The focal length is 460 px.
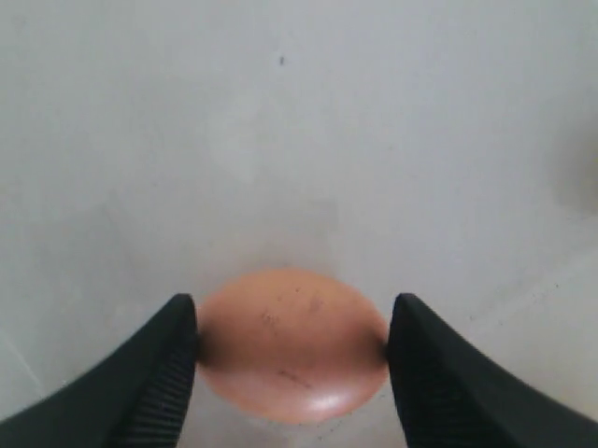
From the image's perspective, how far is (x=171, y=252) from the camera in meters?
0.149

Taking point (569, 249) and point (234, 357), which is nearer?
point (234, 357)

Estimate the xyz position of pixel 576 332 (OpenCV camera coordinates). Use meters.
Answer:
(0.116, 0.053, 0.194)

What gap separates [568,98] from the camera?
17.4cm

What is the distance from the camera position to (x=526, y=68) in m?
0.167

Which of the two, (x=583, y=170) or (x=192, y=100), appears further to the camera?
(x=583, y=170)

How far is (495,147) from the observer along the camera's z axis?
17.0 centimetres

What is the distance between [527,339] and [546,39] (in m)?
0.116

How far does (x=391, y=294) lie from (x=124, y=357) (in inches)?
4.22

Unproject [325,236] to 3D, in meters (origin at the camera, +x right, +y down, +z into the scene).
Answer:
(0.010, 0.011, 0.160)

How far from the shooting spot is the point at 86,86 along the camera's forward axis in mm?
134

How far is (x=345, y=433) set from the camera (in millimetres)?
174

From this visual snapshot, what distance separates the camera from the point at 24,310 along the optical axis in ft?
0.463

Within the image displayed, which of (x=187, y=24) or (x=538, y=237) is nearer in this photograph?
(x=187, y=24)

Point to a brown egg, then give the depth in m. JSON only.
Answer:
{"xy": [291, 348], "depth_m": 0.110}

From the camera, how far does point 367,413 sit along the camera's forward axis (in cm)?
17.5

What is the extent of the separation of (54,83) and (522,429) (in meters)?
0.138

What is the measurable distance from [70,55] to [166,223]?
5.6cm
